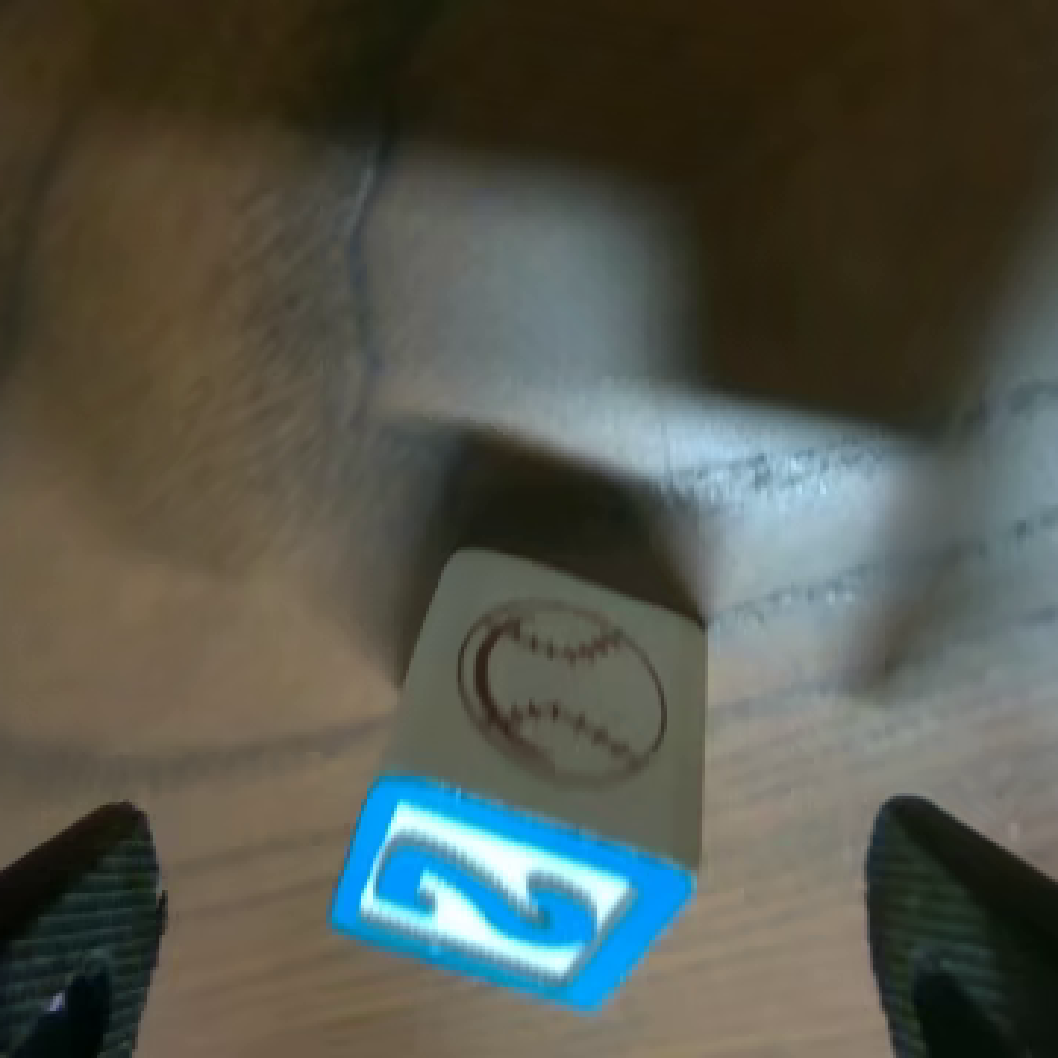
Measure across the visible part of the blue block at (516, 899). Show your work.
Actual size ≈ 2.9 cm
Edge pixels: (351, 845), (652, 945)
Size in pixels = √((652 - 351)² + (945 - 845)²) = 317 px
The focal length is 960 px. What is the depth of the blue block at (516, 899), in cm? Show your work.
Distance from the camera = focal length × actual size / size in pixels = 960 × 2.9 / 317 = 8.8 cm
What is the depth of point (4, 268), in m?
0.093
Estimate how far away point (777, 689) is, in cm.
10.8
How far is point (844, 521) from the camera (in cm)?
9.2
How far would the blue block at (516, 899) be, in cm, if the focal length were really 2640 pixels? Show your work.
Distance from the camera = focal length × actual size / size in pixels = 2640 × 2.9 / 317 = 24.2 cm
